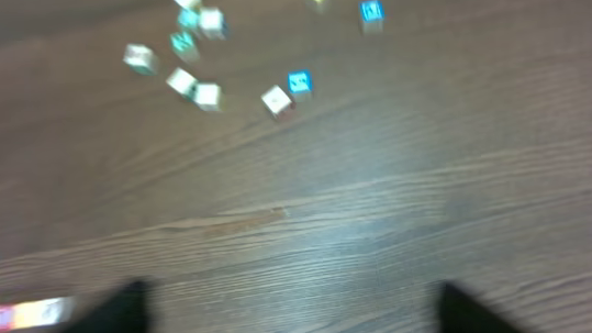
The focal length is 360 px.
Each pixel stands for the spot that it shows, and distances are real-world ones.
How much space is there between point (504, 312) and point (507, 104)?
0.266m

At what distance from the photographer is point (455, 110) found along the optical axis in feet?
1.583

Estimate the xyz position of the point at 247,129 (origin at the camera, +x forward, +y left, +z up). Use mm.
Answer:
(523, 70, 55)

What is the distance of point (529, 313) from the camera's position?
40.9 centimetres

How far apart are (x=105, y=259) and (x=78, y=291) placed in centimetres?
5.7

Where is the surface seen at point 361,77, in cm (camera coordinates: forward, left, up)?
(51.6, -9.6, 12.9)

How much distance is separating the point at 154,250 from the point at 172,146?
15.1 cm

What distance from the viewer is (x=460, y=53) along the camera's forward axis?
0.501 m

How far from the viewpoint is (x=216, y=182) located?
0.510m

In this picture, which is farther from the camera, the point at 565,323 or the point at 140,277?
the point at 140,277

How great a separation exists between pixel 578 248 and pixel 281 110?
408 mm

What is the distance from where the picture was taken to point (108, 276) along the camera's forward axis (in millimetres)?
501

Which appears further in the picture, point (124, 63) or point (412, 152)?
point (124, 63)

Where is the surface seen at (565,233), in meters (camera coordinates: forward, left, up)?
(0.423, -0.328, -0.081)

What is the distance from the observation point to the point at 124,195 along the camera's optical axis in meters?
0.528

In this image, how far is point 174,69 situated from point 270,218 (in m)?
0.286

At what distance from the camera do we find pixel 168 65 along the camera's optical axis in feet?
1.872

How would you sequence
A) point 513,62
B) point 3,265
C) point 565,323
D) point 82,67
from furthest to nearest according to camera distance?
point 82,67 > point 3,265 > point 513,62 > point 565,323

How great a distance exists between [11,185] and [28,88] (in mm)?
166

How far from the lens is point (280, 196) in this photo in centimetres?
49.1

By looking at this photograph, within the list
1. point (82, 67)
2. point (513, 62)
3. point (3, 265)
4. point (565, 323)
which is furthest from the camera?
point (82, 67)

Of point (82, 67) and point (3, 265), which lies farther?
point (82, 67)

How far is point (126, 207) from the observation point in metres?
0.522
